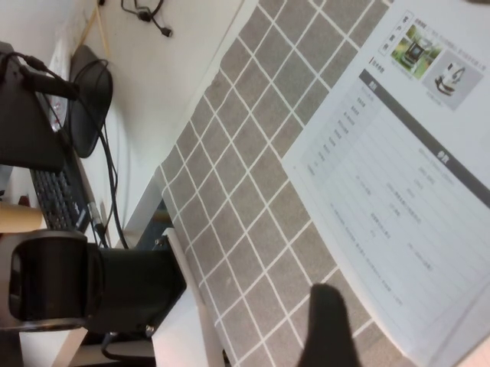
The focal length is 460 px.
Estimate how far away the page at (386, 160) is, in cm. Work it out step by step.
True size ≈ 23.5 cm
Endpoints: (386, 14), (386, 332)
Apparent size = 332 − 14 = 318 px
Distance from the camera = focal length × true size / apparent size = 460 × 23.5 / 318 = 34.0 cm
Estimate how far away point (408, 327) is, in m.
0.31
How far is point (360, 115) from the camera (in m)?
0.36
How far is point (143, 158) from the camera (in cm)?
64.8
